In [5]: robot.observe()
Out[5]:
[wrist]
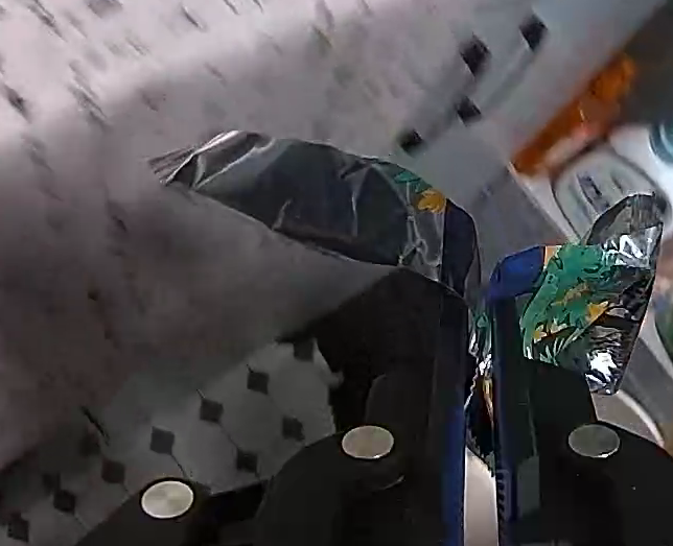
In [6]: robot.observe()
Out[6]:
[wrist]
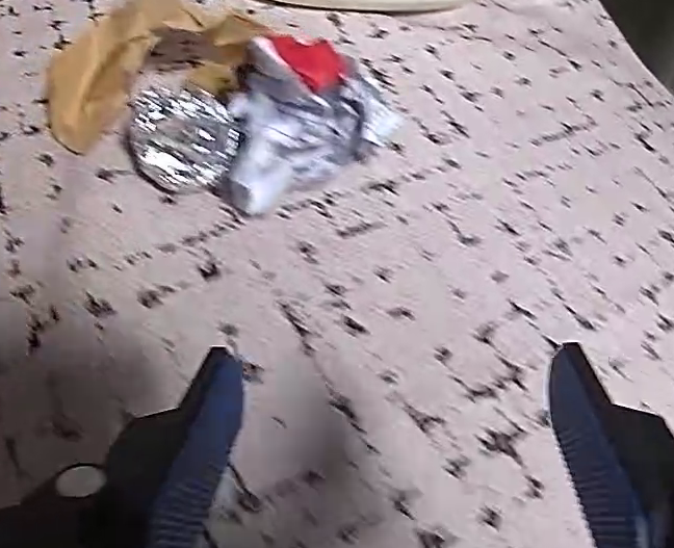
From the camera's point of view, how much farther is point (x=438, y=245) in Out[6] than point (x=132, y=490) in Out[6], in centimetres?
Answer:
18.4 cm
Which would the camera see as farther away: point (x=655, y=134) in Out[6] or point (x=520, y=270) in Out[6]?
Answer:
Point (x=655, y=134) in Out[6]
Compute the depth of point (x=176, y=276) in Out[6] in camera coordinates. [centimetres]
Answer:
23.0 cm
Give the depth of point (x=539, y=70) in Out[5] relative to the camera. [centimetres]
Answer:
52.5 cm
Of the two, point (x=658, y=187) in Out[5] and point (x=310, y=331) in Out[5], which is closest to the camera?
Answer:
Point (x=658, y=187) in Out[5]
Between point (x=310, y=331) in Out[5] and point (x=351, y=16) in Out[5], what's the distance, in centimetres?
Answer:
94.9 cm
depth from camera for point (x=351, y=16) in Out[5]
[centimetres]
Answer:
22.1 cm
